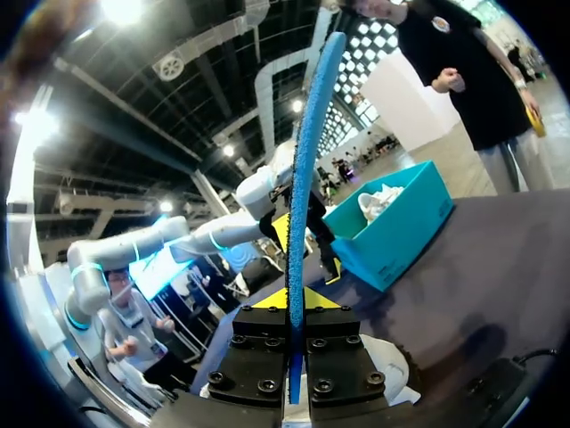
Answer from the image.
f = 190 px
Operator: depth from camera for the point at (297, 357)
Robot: About 7.8 centimeters
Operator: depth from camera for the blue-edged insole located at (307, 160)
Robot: About 6.7 centimeters
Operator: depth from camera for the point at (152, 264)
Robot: About 171.1 centimeters
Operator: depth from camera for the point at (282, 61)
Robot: About 434.6 centimeters
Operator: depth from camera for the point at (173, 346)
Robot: About 185.8 centimeters
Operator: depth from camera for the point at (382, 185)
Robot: About 54.2 centimeters
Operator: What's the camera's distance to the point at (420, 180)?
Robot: About 34.2 centimeters
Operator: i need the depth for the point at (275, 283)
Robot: About 85.1 centimeters
